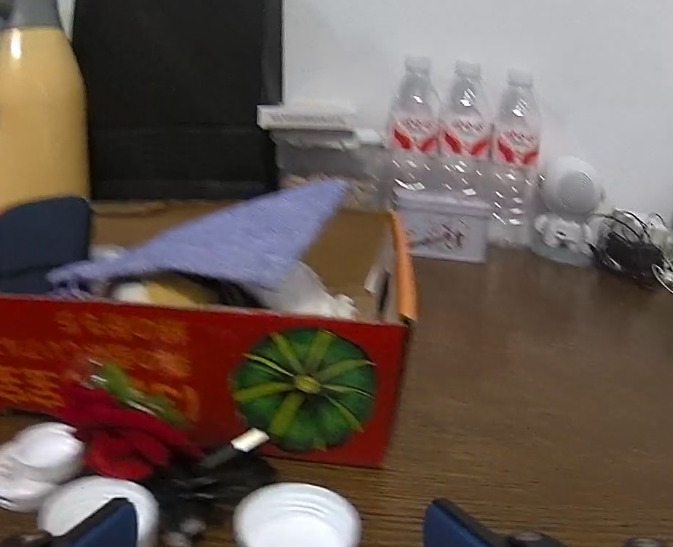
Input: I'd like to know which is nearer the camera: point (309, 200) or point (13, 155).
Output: point (309, 200)
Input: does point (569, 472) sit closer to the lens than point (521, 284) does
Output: Yes.
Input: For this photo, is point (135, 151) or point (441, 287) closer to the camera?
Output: point (441, 287)
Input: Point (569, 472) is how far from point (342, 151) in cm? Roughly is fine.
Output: 40
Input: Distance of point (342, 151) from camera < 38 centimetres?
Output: No.
